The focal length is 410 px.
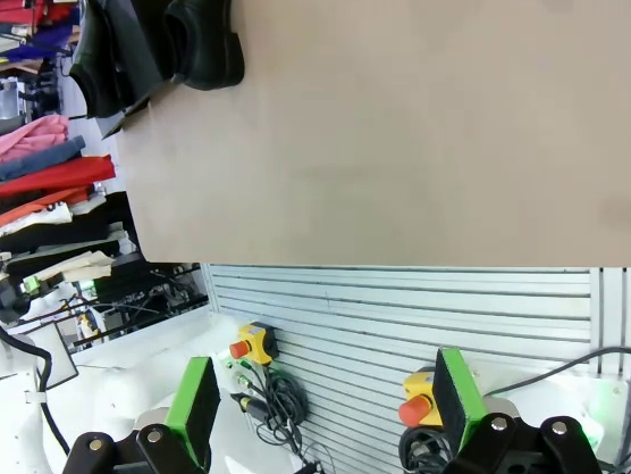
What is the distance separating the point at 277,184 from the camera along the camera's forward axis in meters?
0.569

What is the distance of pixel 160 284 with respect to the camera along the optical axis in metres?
3.490

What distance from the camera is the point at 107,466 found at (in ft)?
0.264

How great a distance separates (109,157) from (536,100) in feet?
6.963

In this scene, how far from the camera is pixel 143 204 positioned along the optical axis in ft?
3.278

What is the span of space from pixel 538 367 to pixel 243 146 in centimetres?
53.1

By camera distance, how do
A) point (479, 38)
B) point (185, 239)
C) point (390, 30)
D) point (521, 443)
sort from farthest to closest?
point (185, 239) > point (390, 30) > point (479, 38) > point (521, 443)

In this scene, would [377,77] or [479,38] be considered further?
[377,77]

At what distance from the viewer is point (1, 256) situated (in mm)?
1599

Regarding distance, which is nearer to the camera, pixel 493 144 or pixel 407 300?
pixel 493 144

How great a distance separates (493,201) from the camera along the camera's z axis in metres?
0.348

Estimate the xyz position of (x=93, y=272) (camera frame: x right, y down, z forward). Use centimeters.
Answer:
(-113.6, 17.6, 189.6)

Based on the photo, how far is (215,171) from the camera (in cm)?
69.0

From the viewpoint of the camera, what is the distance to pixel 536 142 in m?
0.304

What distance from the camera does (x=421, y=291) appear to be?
23.78 inches

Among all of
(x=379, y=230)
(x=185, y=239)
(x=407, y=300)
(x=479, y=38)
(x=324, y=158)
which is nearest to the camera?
(x=479, y=38)

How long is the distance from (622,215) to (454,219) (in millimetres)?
162

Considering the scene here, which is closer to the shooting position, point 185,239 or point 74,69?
point 74,69

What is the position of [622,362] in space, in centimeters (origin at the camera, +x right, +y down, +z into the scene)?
(37.4, 15.1, 38.6)

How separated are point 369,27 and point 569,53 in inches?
8.23

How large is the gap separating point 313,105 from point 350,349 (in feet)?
1.545

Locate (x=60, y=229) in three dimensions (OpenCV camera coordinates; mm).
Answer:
(-1234, -43, 1734)

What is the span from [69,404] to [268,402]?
63.3cm
